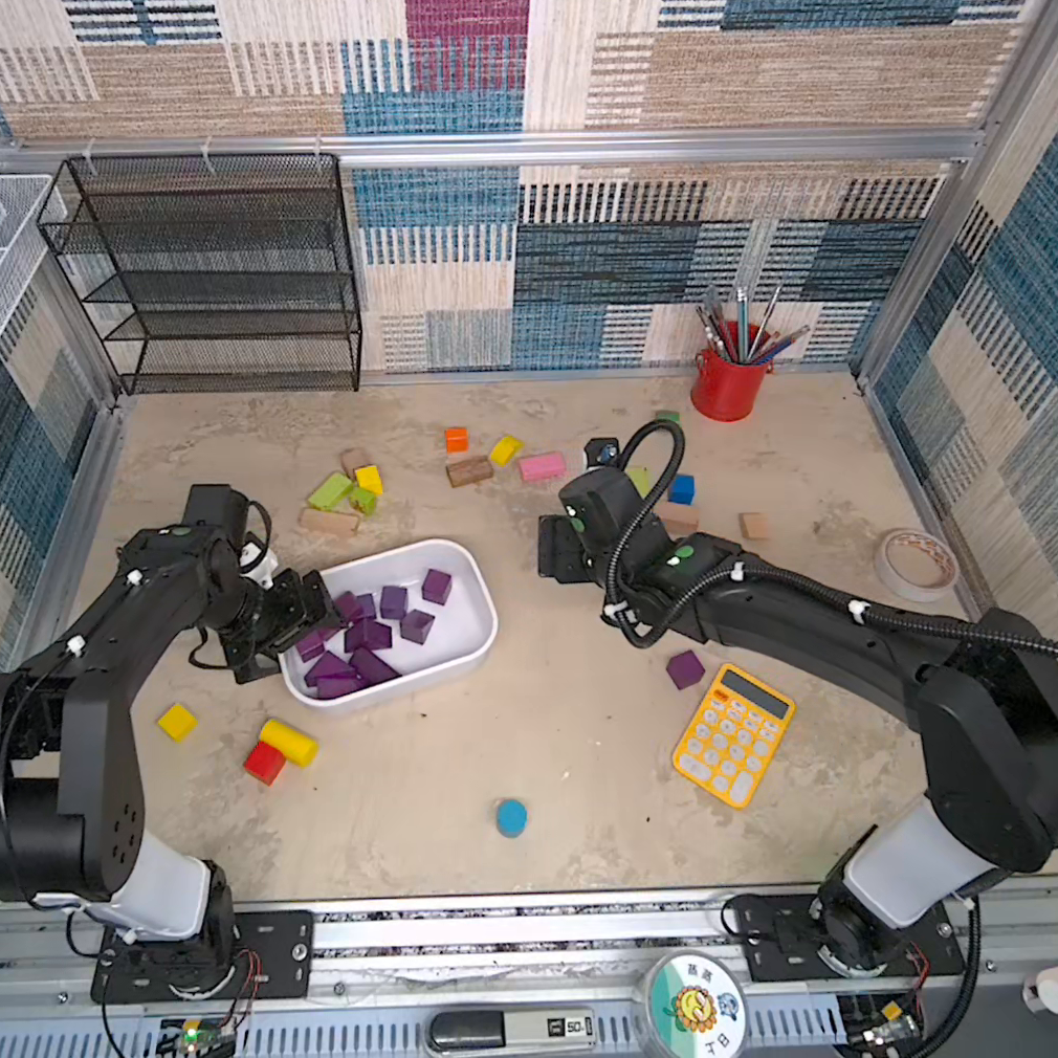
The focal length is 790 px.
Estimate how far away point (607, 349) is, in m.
1.25
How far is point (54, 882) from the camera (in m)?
0.44
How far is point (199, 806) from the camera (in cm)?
84.5
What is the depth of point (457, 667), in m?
0.88
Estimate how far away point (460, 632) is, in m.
0.96
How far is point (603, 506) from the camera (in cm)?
67.8
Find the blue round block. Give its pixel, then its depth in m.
(512, 815), 0.816 m
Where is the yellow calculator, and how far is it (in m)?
(735, 736), 0.868 m
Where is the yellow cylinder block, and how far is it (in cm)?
(293, 745), 86.0 cm
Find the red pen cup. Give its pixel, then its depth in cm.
(722, 390), 115.9 cm
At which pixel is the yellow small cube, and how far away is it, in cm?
(178, 722), 89.0 cm
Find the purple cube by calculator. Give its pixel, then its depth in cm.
(686, 669), 91.4 cm
